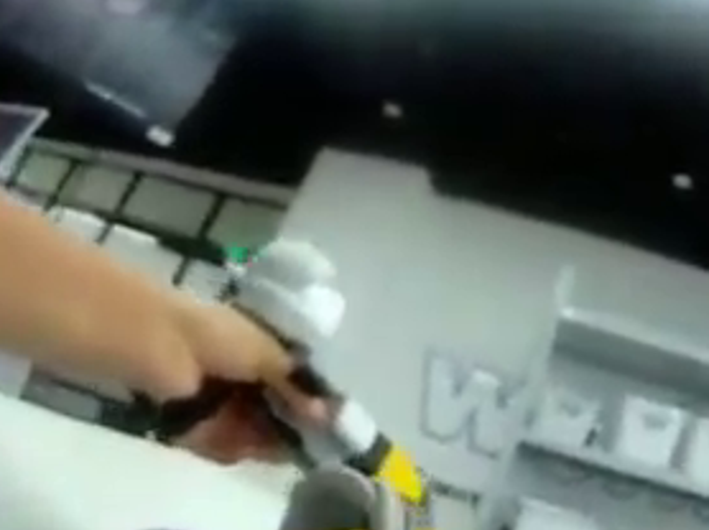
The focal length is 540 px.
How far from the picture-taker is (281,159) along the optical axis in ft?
13.496

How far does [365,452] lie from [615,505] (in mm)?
2650

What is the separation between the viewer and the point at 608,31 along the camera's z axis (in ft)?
6.717

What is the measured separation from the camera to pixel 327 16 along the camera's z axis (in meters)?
2.751

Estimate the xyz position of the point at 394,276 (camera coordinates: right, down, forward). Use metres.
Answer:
(0.232, 0.067, 3.161)

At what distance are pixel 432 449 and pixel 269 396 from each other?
258.2cm

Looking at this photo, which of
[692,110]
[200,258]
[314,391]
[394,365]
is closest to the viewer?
[314,391]

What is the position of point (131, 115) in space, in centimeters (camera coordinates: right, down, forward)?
(-30.7, -20.7, 68.2)

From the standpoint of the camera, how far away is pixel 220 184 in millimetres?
4361

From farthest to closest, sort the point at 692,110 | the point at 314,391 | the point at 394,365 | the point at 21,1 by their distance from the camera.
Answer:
the point at 394,365, the point at 692,110, the point at 21,1, the point at 314,391

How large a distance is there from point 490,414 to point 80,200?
13.924 ft

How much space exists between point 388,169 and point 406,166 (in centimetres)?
11.7

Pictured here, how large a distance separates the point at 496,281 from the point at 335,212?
1079 mm

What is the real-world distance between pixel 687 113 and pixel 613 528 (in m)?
2.095

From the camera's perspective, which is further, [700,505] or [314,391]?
[700,505]

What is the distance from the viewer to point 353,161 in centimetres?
353.5

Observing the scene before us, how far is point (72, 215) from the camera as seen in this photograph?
474.6 centimetres

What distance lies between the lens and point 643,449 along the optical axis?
186.9 centimetres

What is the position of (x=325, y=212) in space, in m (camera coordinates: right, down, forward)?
(-0.184, -0.329, 3.399)

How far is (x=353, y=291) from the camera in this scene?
3150 mm

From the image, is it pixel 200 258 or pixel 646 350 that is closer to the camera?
pixel 646 350

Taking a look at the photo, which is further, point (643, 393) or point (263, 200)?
point (263, 200)

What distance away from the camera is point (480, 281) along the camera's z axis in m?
3.061
